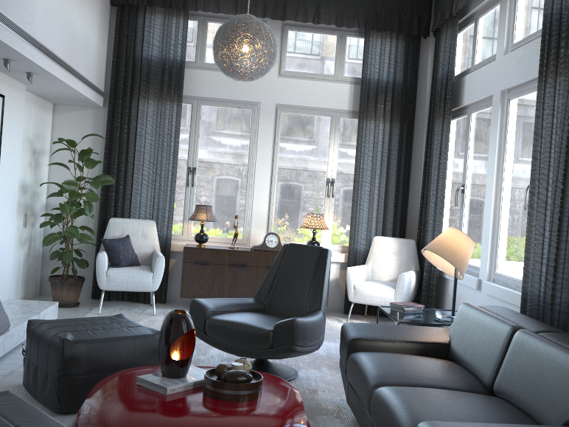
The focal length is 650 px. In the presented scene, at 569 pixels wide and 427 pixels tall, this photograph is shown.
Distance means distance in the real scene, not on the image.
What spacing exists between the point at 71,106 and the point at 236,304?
128 inches

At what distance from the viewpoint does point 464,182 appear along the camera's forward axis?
5.74 m

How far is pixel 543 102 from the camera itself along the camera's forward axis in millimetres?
3999

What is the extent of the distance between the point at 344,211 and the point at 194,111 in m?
1.84

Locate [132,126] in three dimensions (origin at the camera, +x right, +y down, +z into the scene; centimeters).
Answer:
(-149, -85, 643)

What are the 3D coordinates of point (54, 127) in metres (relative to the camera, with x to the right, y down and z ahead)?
(-2.27, -0.84, 6.51)

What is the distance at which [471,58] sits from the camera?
5871 mm

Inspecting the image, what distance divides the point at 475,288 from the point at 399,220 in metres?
1.67

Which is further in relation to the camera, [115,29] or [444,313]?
[115,29]

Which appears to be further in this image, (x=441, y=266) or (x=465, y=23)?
(x=465, y=23)

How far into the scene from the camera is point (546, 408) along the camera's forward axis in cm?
245

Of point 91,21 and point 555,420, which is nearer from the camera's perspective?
point 555,420

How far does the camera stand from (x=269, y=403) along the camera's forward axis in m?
2.66

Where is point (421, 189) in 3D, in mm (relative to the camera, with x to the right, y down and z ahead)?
(1432, -247, 6791)

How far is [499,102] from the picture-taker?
5.00m

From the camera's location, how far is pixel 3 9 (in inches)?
145

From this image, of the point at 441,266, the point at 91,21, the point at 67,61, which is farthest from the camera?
the point at 91,21

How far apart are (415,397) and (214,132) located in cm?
449

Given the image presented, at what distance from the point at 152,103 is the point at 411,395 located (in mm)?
4567

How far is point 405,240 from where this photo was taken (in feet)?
21.0

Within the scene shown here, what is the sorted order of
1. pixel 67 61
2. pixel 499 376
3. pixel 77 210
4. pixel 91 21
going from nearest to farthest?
1. pixel 499 376
2. pixel 67 61
3. pixel 91 21
4. pixel 77 210

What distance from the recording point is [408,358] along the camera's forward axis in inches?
131

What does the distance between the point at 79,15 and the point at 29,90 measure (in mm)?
844
